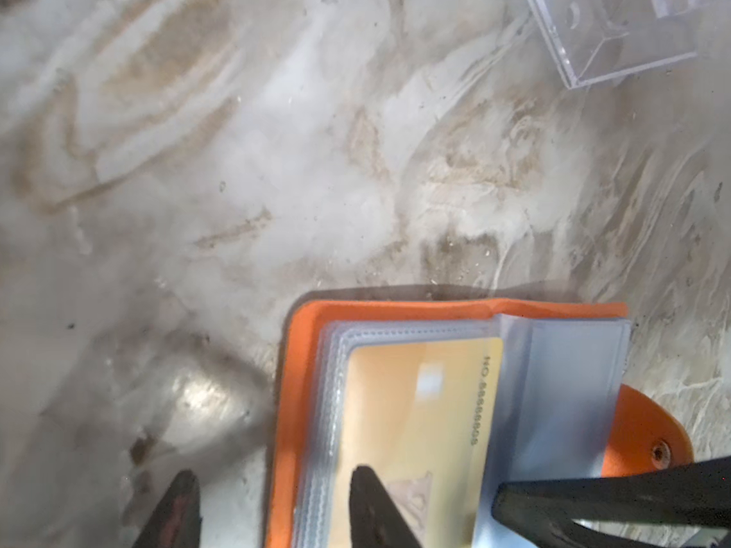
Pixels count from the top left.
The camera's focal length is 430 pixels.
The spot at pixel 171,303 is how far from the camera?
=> I'd say 8.4 cm.
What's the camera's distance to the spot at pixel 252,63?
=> About 8.6 cm.
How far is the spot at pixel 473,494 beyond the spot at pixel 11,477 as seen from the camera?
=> 6.9 cm behind.
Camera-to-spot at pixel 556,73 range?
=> Somewhere near 15.3 cm.
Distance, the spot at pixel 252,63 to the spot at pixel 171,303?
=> Somewhere around 5.0 cm.
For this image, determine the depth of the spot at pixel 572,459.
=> Depth: 17.3 cm.
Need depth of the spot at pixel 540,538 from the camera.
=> About 14.8 cm.
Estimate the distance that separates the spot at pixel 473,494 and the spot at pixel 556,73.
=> ~12.5 cm
